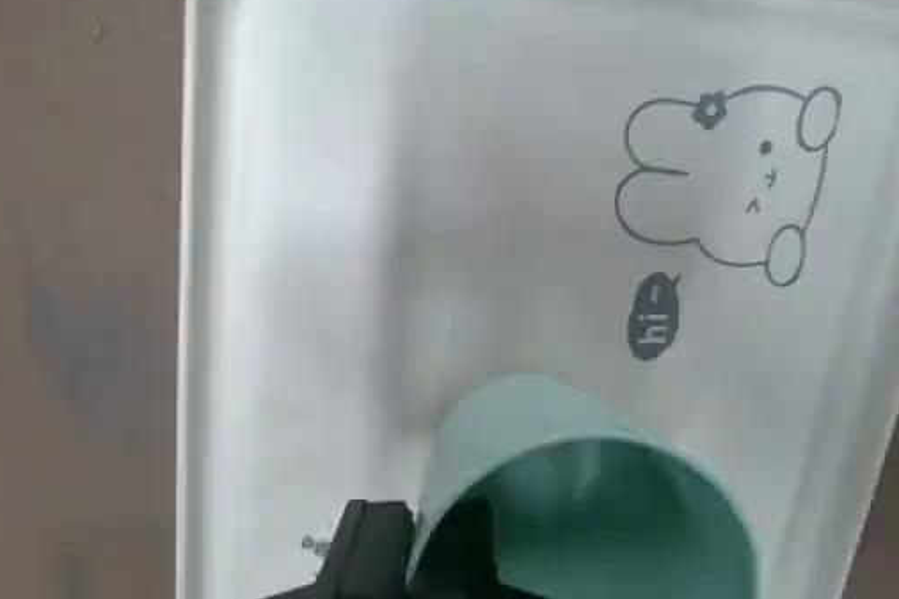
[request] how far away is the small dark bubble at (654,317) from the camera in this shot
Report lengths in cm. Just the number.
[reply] 21.5
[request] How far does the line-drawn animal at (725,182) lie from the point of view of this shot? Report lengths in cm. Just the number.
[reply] 20.5
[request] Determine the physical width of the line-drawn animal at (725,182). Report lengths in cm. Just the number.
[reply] 6.3
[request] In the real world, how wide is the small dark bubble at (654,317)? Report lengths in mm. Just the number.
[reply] 15
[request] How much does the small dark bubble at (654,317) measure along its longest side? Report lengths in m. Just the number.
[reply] 0.027
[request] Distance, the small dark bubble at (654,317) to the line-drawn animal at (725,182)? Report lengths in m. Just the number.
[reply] 0.046
